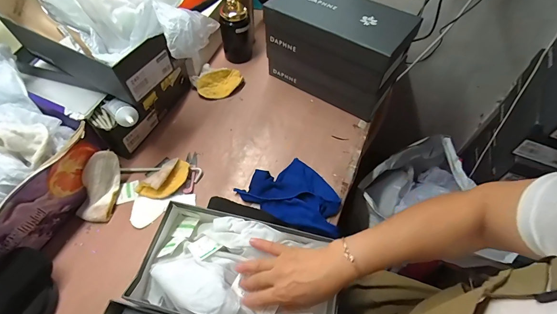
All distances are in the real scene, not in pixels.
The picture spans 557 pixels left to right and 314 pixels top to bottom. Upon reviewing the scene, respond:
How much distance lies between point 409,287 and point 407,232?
18.4cm

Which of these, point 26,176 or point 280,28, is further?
point 280,28

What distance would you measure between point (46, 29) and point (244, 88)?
40.7 cm

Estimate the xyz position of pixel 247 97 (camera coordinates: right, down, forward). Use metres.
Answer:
(-0.078, -0.149, 0.751)

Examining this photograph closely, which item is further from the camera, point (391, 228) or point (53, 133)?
point (53, 133)

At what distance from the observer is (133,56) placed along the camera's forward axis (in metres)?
0.483

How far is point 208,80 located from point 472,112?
2.862 feet

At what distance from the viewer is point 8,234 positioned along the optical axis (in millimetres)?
466

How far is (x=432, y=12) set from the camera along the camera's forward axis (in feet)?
2.563

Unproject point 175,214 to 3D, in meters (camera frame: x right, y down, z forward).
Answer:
(-0.183, 0.102, 0.530)

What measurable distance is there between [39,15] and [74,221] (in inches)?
15.21

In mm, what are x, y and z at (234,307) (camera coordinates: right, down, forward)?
(-61, 208, 415)

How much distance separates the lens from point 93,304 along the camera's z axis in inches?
19.14

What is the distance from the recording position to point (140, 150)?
2.196ft

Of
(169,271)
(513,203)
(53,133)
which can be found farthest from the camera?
(53,133)

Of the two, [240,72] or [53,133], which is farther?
[240,72]

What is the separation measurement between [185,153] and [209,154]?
5.1cm

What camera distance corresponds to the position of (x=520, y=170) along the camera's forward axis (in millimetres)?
693

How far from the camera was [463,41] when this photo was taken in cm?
82.2

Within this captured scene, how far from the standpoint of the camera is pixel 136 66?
0.494m

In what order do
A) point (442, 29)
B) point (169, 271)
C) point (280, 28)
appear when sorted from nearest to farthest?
point (169, 271)
point (280, 28)
point (442, 29)

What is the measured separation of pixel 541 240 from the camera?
0.909ft

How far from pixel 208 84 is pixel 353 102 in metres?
0.357
